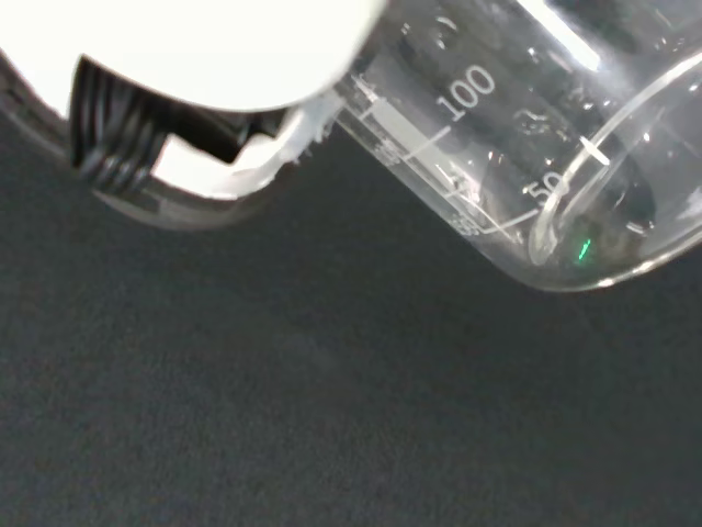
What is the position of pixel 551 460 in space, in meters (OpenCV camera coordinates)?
(0.069, 0.068, 0.235)

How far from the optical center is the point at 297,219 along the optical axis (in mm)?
237

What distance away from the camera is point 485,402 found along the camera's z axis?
0.773ft

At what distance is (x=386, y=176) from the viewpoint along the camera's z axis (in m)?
0.238

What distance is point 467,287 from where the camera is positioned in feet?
0.777

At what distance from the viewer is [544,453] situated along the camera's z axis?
23.5 cm

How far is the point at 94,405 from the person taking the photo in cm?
23.5

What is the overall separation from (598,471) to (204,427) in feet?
0.452

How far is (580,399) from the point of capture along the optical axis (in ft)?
0.774

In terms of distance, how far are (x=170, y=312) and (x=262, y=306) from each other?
0.106 ft

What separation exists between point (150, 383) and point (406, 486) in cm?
9.6

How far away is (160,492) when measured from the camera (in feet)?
0.767

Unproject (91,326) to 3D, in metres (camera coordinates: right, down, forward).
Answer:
(-0.092, 0.022, 0.236)

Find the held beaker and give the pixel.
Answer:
(516, 144)

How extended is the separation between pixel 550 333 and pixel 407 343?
0.165 ft
